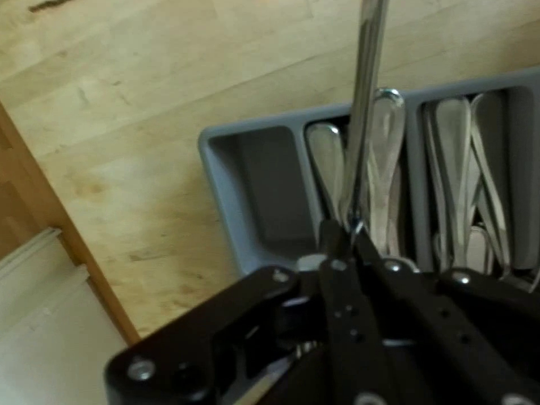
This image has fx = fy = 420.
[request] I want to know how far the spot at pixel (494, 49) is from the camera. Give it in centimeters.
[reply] 24.7
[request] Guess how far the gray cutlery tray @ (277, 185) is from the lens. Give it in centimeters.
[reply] 31.7
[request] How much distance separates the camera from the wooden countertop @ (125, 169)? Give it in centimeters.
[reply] 35.6
